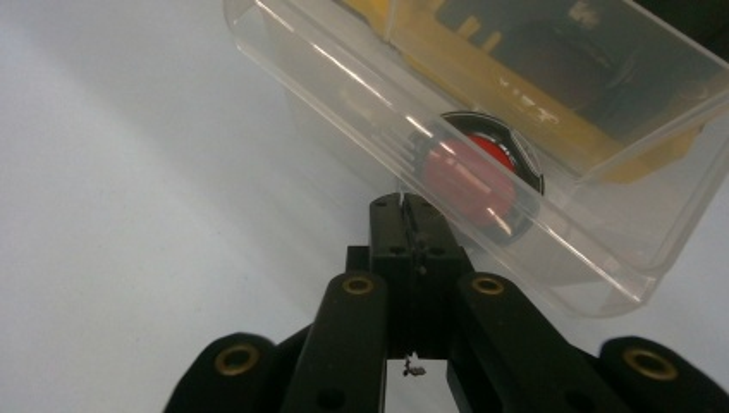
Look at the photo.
Prompt: how far away is the spot at <236, 59> from the camera in this shot
Use inches.
Response: I'd estimate 8.2 inches.

Prompt: how far away is the spot at <176, 265> from the camera in this shot
Use inches.
Response: I'd estimate 6.7 inches.

Prompt: how far away is the spot at <196, 71> from the camera in this shot
Use inches.
Response: I'd estimate 8.0 inches.

Prompt: how far away is the spot at <435, 284> from the camera in this shot
Use inches.
Response: I'd estimate 3.1 inches.

Prompt: how far away is the spot at <42, 388> from the camera in this shot
Use inches.
Response: I'd estimate 6.0 inches.

Prompt: how far away is the spot at <580, 49> from the camera in this shot
Use inches.
Response: I'd estimate 5.9 inches.

Prompt: Is the spot at <697, 386> out past 4.7 inches from the camera?
Response: no

